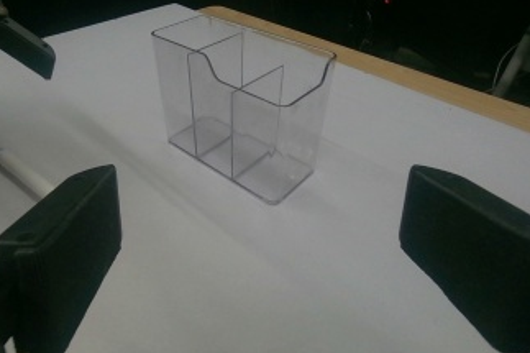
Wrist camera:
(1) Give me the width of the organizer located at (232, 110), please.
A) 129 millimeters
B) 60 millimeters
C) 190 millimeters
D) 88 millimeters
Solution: A) 129 millimeters
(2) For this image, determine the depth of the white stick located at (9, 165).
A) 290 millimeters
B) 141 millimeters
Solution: A) 290 millimeters
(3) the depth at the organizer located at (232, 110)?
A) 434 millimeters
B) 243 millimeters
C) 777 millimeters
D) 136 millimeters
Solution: B) 243 millimeters
